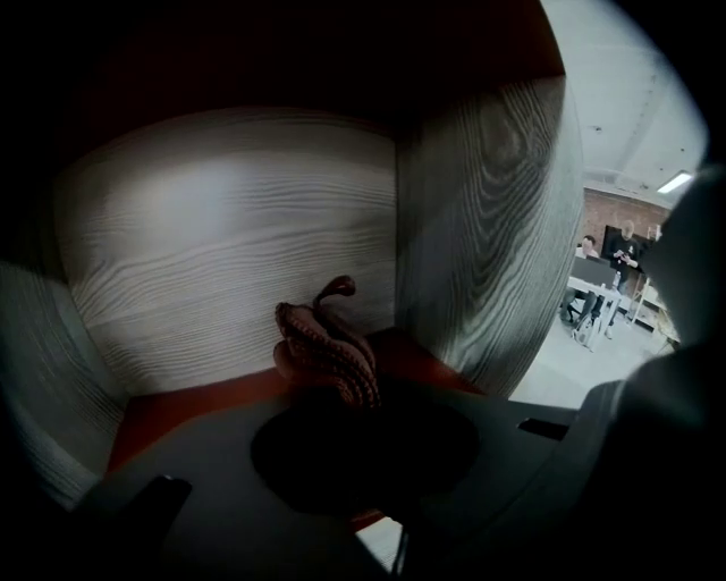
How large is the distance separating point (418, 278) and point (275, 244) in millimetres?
116

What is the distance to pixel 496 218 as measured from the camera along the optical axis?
0.080 metres

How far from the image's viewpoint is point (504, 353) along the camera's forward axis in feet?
0.297

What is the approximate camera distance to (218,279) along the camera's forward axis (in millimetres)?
94

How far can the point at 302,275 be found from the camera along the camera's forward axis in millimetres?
124

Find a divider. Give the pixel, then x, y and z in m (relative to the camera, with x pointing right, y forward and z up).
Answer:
(482, 226), at (0.073, 0.089, 0.039)

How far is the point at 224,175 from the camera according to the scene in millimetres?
76

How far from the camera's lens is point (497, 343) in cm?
9.4

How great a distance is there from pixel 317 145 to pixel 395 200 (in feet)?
0.258

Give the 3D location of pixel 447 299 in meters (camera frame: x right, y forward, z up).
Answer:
(0.065, 0.124, -0.007)

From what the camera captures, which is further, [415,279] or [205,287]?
[415,279]

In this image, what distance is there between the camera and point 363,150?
0.371 ft

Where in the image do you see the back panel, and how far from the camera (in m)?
(226,250), 0.092 m

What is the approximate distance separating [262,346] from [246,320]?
2.6cm

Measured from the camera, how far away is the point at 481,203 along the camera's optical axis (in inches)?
3.36

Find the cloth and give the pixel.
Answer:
[322,347]

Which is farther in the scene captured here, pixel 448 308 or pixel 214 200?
pixel 448 308

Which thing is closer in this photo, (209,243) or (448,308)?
(209,243)

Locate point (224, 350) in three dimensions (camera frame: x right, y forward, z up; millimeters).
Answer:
(-109, 108, -47)

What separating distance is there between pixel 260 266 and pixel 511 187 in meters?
0.161
